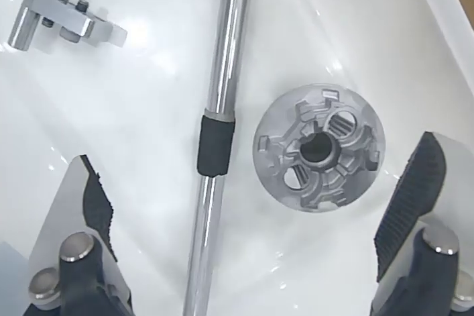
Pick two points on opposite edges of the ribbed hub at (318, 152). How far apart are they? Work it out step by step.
Physical span ≈ 5.8 cm
Endpoints: (318, 86), (318, 210)
Span in pixels = 210 - 86 = 124 px
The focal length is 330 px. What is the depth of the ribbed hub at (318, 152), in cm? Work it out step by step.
Depth = focal length · physical span / span in pixels = 330 · 5.8 / 124 = 15.4 cm
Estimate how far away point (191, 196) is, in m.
0.20
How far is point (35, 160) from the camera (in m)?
0.19
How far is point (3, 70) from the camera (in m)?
0.18
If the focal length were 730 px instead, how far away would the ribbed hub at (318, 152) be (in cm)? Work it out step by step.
Depth = focal length · physical span / span in pixels = 730 · 5.8 / 124 = 34.1 cm
